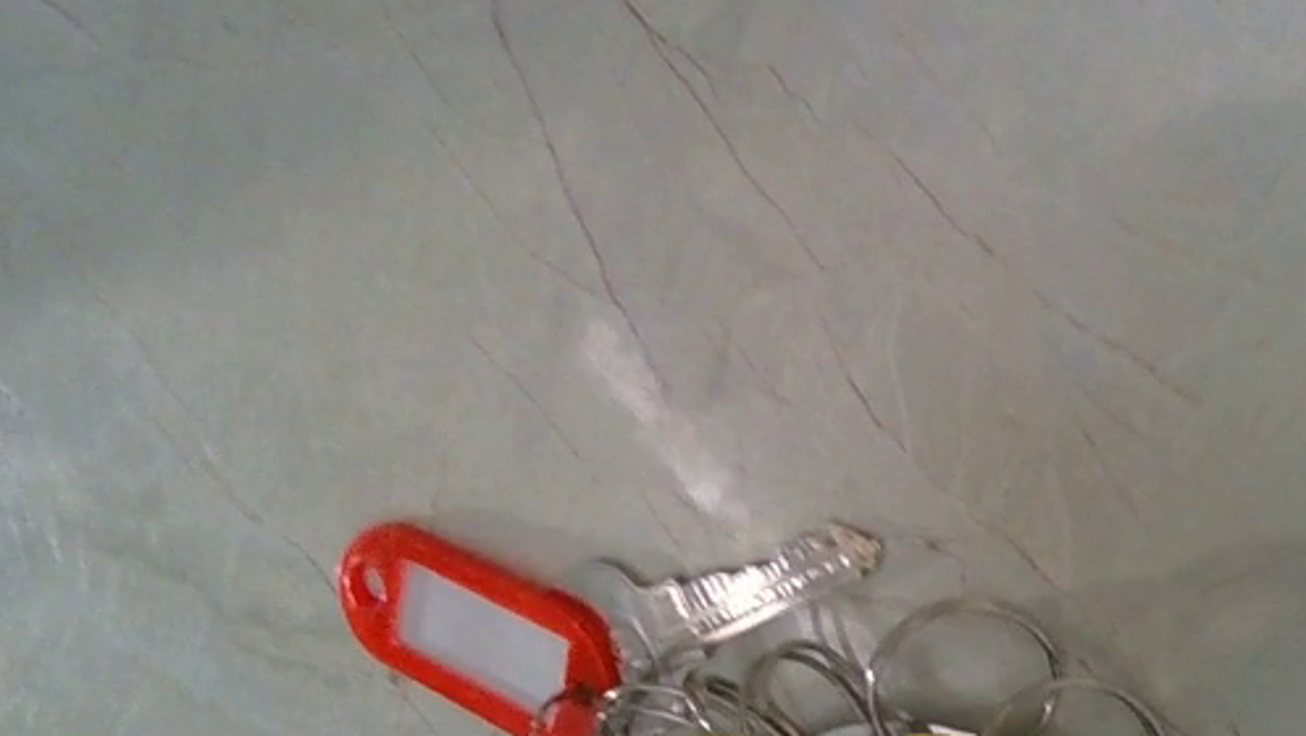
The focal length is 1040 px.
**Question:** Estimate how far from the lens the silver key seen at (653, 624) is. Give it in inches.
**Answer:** Approx. 5.5in

